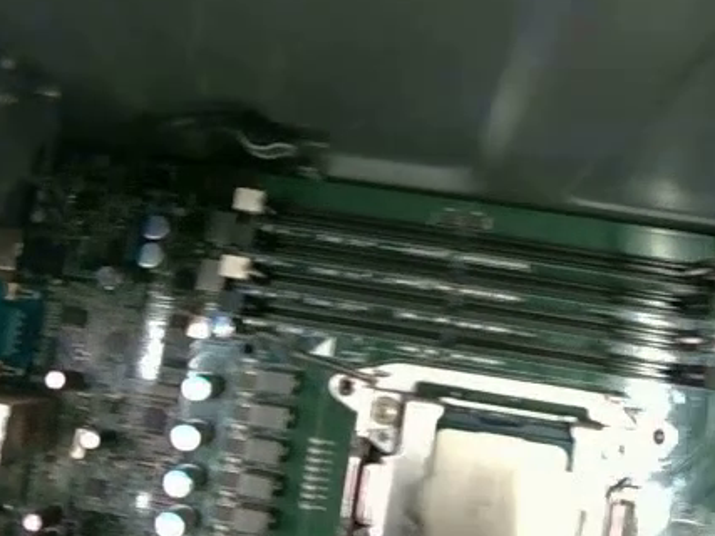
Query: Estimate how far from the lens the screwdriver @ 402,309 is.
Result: not in this picture
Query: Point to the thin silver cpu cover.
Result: 385,466
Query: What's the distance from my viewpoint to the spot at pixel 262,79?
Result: 15.0 cm
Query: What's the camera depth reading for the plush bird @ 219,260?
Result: can't see any plush bird
